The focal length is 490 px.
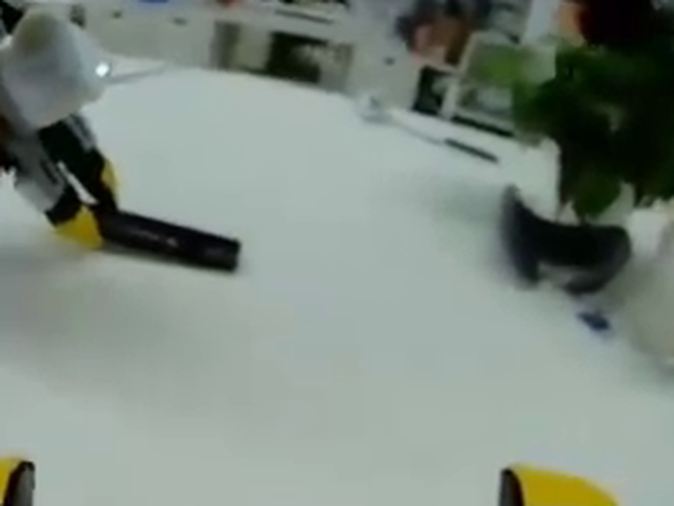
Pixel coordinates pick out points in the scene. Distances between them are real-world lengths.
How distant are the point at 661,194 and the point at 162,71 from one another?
968 millimetres

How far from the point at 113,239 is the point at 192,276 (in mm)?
77

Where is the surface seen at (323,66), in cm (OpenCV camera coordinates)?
(-6.3, -113.1, 285.5)

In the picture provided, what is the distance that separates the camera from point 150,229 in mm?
393

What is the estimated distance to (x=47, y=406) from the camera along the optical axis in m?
0.241

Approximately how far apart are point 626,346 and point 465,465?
28.6cm

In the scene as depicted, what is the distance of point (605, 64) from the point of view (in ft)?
1.674

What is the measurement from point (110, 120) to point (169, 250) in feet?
1.218

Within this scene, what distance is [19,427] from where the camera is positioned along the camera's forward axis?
222mm

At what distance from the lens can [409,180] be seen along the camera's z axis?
71.3 centimetres

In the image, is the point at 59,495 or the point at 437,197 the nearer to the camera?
the point at 59,495

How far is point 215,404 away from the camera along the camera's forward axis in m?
0.286

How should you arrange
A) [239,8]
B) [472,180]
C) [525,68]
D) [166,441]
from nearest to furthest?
[166,441] < [525,68] < [472,180] < [239,8]

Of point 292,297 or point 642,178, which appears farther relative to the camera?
point 642,178

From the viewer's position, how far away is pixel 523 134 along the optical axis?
0.621 metres

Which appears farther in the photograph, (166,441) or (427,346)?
(427,346)

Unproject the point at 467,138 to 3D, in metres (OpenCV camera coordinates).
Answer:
(0.292, -0.245, 1.041)

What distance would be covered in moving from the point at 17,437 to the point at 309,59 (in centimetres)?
296.1

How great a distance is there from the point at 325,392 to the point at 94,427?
149mm

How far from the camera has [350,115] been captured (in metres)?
0.959

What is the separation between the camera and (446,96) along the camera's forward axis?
2.529 metres

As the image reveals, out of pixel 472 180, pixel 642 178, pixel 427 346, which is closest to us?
pixel 427 346

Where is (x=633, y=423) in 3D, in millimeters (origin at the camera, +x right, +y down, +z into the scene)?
(264, 148, 358)
